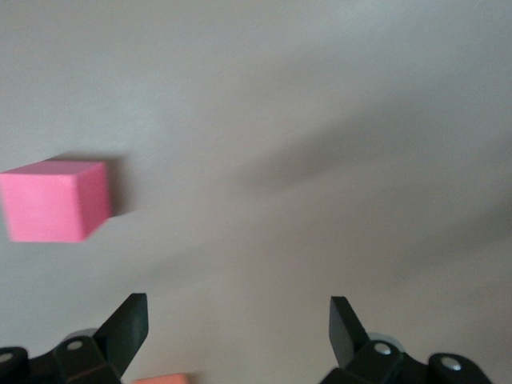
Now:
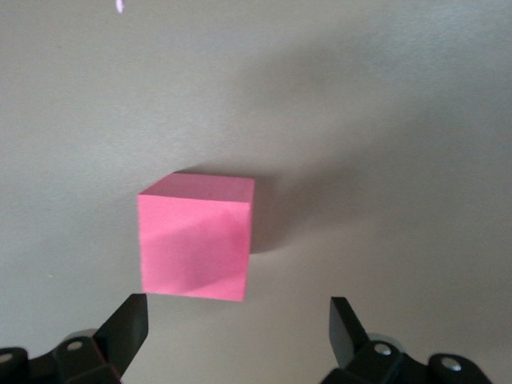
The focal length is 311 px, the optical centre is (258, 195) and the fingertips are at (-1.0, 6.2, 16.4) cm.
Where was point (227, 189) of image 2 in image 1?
[69, 168]
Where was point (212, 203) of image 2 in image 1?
[48, 176]
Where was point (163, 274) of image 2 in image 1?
[25, 228]
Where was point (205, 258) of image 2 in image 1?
[50, 214]
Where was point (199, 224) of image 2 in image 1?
[42, 191]
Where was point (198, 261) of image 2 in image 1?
[47, 217]
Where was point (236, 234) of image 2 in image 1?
[68, 197]
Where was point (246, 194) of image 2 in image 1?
[83, 170]
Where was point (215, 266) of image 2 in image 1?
[58, 219]
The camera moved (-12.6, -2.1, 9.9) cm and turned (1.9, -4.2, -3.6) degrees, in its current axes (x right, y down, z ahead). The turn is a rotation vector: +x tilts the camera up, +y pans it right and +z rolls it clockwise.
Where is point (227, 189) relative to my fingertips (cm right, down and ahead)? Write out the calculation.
Match in image 1: (69, 168)
Lens distortion: small
With the camera's turn undone = (69, 168) rotated by (-1.9, 4.2, 3.6) degrees = (101, 169)
Disparity in x = 101 − 227 = -126 px
Pixels from centre = 101 − 258 = -157 px
Depth = (focal length × move right − pixels from centre × move ahead) ÷ disparity = (311 × (-12.6) − (-157) × 9.9) ÷ (-126) = (-3918.6 − (-1554.3)) ÷ (-126) = -2364.3 ÷ (-126) = 18.8 cm
Right of the camera = (x − centre x) × depth ÷ focal length = (227 − 258) × 18.8 ÷ 311 = -1.9 cm
Down from the camera = (y − centre y) × depth ÷ focal length = (189 − 195) × 18.8 ÷ 311 = -0.4 cm
From the fingertips = (right, down, depth) − fingertips = (-1.9, -0.4, 18.8) − (-1.0, 6.2, 16.4) = (-0.9, -6.6, 2.4) cm
Is that point where the fingertips would close? no
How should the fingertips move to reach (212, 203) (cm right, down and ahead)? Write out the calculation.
Match in image 1: (48, 176)
Lens distortion: small
With the camera's turn undone = (48, 176) rotated by (-1.9, 4.2, 3.6) degrees = (81, 175)
Disparity in x = 81 − 212 = -131 px
Pixels from centre = 81 − 258 = -177 px
Depth = (focal length × move right − pixels from centre × move ahead) ÷ disparity = (311 × (-12.6) − (-177) × 9.9) ÷ (-131) = (-3918.6 − (-1752.3)) ÷ (-131) = -2166.3 ÷ (-131) = 16.5 cm
Right of the camera = (x − centre x) × depth ÷ focal length = (212 − 258) × 16.5 ÷ 311 = -2.4 cm
Down from the camera = (y − centre y) × depth ÷ focal length = (203 − 195) × 16.5 ÷ 311 = 0.4 cm
From the fingertips = (right, down, depth) − fingertips = (-2.4, 0.4, 16.5) − (-1.0, 6.2, 16.4) = (-1.4, -5.8, 0.1) cm
Is that point where the fingertips would close? no
